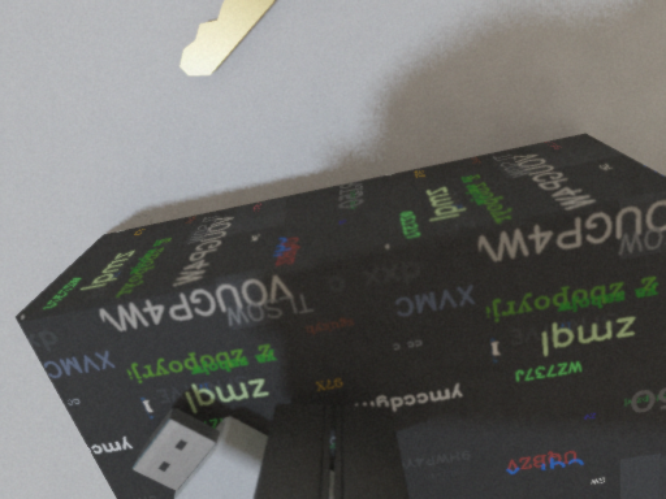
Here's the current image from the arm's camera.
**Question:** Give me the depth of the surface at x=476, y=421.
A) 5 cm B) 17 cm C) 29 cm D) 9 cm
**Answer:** D

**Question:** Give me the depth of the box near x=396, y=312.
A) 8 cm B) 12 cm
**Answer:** A

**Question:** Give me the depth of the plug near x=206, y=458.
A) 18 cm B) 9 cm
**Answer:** B

